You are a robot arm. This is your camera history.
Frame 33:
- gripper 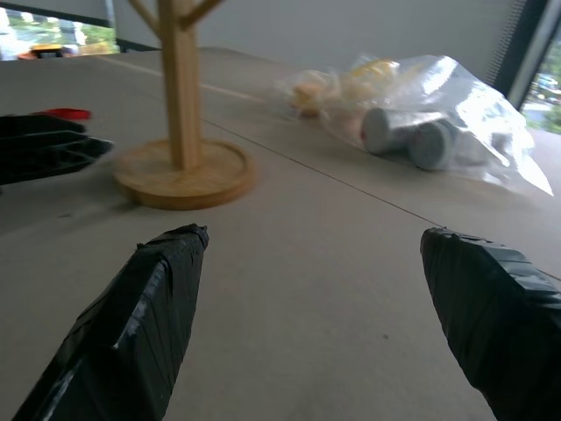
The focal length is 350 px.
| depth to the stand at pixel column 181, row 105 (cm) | 27.3 |
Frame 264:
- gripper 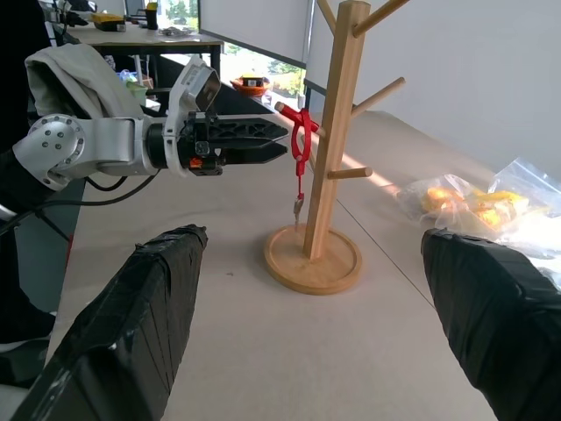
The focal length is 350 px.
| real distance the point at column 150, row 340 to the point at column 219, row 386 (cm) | 26.5 |
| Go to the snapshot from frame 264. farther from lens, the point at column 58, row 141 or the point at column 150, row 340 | point at column 58, row 141 |
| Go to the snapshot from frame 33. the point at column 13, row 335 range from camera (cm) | 16.5 |
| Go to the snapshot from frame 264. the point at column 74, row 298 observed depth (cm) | 35.6 |
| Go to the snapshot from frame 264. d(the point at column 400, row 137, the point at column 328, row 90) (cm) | 55.8 |
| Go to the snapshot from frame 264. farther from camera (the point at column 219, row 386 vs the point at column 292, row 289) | point at column 292, row 289 |
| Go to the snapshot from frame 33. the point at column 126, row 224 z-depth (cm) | 24.4 |
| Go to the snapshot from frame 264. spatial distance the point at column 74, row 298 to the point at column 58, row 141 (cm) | 16.0 |
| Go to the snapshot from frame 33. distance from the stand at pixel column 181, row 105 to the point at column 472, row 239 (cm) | 24.3 |
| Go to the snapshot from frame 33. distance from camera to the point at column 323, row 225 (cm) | 26.0 |
